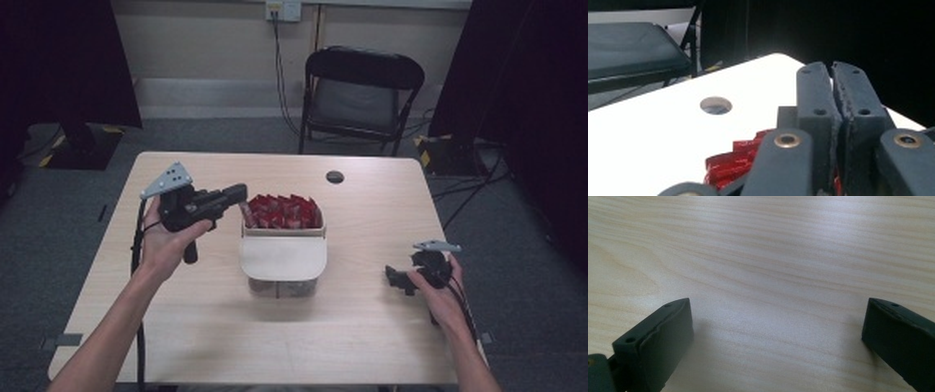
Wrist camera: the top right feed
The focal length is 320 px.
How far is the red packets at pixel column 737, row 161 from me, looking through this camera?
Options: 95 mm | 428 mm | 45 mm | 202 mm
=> 202 mm
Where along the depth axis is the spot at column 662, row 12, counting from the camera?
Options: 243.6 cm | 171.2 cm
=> 171.2 cm
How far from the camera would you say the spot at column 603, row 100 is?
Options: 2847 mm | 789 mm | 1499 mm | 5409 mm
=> 1499 mm
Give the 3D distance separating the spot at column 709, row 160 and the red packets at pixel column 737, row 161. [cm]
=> 1.7 cm
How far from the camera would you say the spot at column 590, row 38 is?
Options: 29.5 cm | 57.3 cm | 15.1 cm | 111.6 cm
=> 111.6 cm
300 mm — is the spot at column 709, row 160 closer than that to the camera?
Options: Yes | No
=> Yes
